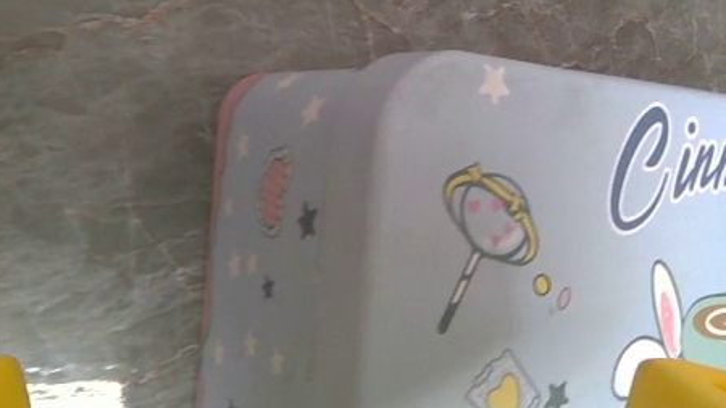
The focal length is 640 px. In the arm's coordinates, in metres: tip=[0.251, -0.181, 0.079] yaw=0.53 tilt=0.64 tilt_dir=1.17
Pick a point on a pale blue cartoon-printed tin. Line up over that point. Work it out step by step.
Pale blue cartoon-printed tin: pixel (460, 239)
Where the gripper would land: (326, 387)
Offset right in the image ~ 0.018 m
Offset up in the image ~ 0.022 m
Image right, in the arm's axes = (cos(yaw), sin(yaw)) = (cos(0.53), sin(0.53)) = (0.863, 0.506)
Image up, in the arm's axes = (-sin(yaw), cos(yaw)) = (-0.506, 0.863)
Move = offset right * image right + offset up * image up = 0.018 * (0.863, 0.506) + 0.022 * (-0.506, 0.863) = (0.004, 0.028) m
Goal = tip + move = (0.251, -0.181) + (0.004, 0.028) = (0.255, -0.153) m
Distance to move = sqrt(0.004**2 + 0.028**2) = 0.028 m
Lined up already (within 0.02 m)? 0.028 >= 0.02, so no
